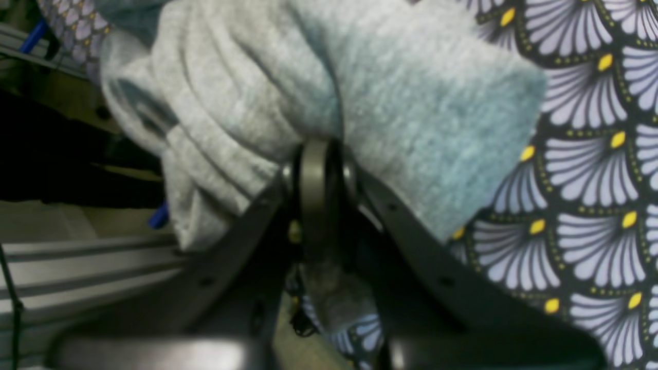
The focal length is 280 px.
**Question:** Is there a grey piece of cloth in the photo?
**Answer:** Yes, a crumpled grey cloth is in view.

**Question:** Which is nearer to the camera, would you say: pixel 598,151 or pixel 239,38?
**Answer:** pixel 598,151

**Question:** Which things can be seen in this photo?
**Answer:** Grey cloth, dark gripper, patterned fabric, pale slatted surface

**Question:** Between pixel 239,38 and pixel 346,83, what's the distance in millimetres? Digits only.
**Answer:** 60

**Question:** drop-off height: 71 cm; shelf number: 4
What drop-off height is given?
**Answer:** The drop-off height is 71 cm.

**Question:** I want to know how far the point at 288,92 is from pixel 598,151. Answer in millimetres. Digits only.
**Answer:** 114

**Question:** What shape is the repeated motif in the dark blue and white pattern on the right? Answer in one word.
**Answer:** Fan

